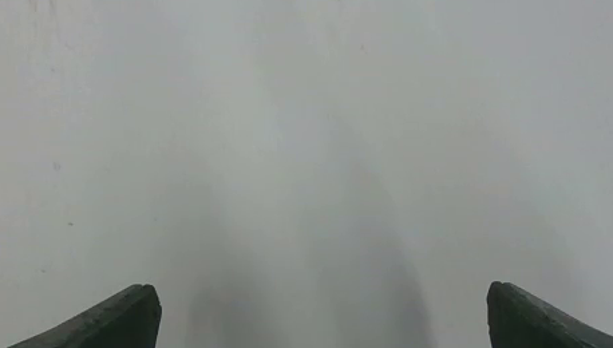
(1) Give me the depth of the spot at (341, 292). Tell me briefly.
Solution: Depth: 19.0 cm.
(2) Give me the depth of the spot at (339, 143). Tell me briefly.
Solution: Depth: 21.5 cm.
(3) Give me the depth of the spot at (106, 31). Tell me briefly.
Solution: Depth: 22.4 cm.
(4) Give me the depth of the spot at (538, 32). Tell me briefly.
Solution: Depth: 25.3 cm.
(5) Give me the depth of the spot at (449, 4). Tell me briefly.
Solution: Depth: 25.3 cm.
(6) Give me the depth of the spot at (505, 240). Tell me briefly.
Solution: Depth: 20.6 cm.
